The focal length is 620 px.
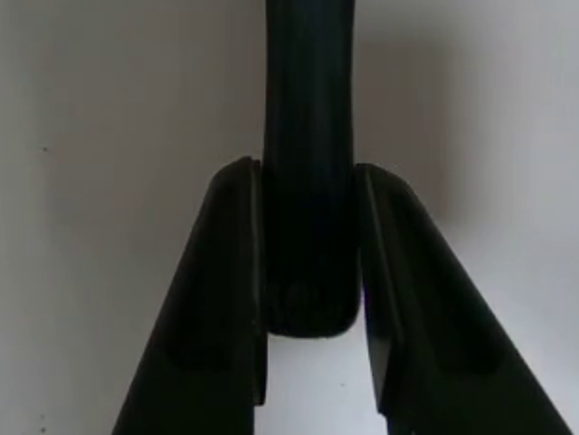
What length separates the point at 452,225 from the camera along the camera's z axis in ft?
0.543

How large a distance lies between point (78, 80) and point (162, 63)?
2.1 cm

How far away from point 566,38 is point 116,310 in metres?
0.134

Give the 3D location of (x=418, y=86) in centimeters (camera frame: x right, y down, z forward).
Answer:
(3.2, -3.2, 15.4)

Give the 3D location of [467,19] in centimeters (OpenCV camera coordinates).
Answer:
(4.3, -4.8, 15.2)

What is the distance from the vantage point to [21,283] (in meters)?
0.160

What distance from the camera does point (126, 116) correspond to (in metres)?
0.150

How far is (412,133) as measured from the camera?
15.7 centimetres

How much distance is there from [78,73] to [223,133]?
37mm

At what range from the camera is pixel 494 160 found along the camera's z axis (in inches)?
6.44

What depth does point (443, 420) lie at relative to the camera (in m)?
0.081

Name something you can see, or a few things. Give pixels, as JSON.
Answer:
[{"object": "black utensil", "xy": [304, 14]}]

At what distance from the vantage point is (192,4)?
0.463 feet

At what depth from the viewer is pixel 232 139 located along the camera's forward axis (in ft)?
0.495

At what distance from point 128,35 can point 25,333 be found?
8.3 cm
